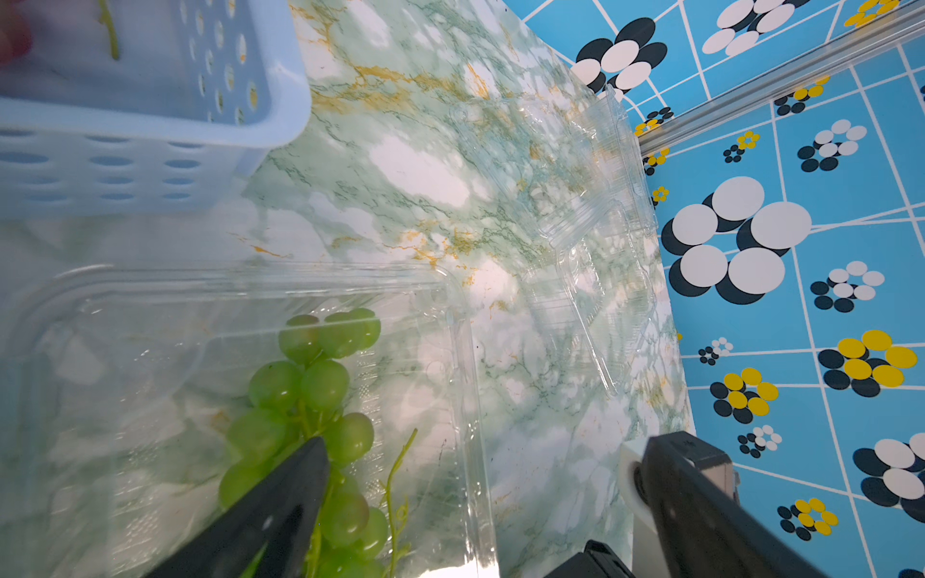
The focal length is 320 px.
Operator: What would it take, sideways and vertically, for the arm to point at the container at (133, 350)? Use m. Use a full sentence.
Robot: To center the container at (133, 350) on the tool axis, the gripper moves 0.131 meters left and 0.008 meters up.
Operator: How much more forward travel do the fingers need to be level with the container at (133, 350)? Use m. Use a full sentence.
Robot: The along-axis distance from the fingertips to the container at (133, 350) works out to 0.035 meters.
